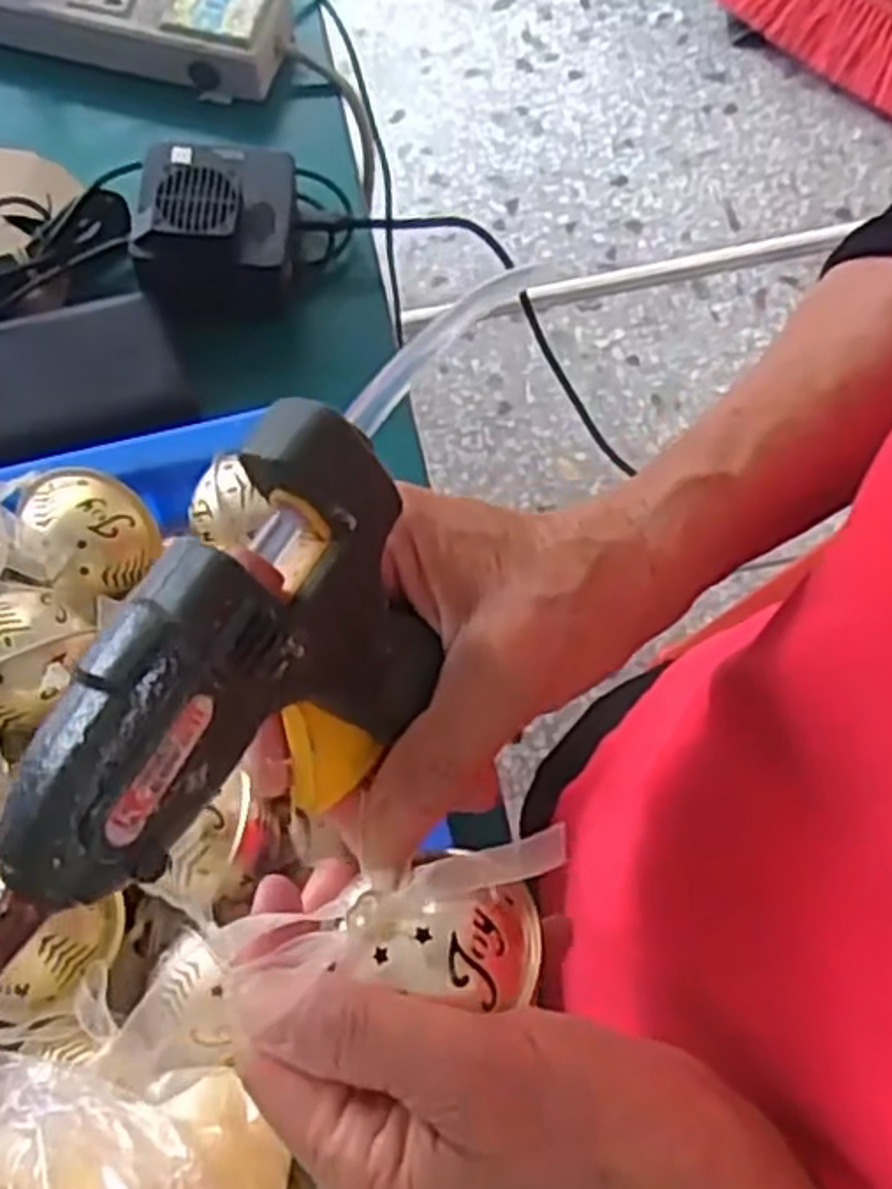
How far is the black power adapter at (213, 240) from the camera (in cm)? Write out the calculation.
Edges: (213, 145), (213, 316)
Real size ≈ 8.7 cm
Size in the image = 316 − 145 = 171 px
Focal length ≈ 1030 px
Depth = focal length × real size / size in the image = 1030 × 8.7 / 171 = 52.4 cm
